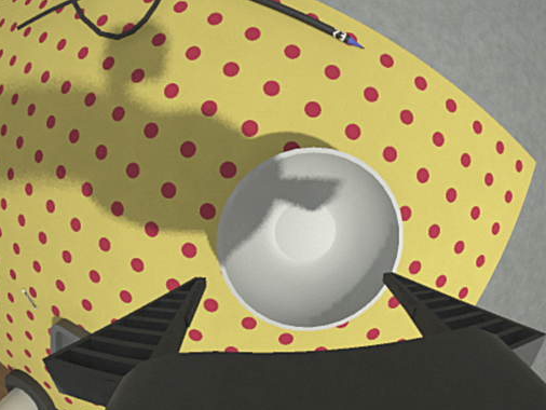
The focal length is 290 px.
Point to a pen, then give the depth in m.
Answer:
[292,14], 0.200 m

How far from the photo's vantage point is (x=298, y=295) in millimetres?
215

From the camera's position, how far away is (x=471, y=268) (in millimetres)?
236

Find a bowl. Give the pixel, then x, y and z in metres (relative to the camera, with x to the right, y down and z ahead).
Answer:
(309,238), at (0.028, 0.027, 0.224)

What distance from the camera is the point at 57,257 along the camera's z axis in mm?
228

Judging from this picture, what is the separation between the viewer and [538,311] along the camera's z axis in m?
1.280

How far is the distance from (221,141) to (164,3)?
144mm

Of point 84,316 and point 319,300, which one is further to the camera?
point 84,316

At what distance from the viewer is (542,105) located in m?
1.120

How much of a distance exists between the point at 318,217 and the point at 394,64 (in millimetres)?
148

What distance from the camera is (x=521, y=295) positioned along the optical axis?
1255 millimetres

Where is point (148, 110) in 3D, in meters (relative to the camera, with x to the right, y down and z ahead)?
(-0.103, -0.078, 0.214)

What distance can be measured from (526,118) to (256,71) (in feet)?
5.746

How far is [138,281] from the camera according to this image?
0.757ft

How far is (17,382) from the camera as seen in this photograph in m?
0.228

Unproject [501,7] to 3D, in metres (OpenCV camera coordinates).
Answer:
(1.385, -1.177, 1.046)

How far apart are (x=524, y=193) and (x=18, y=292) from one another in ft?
1.903
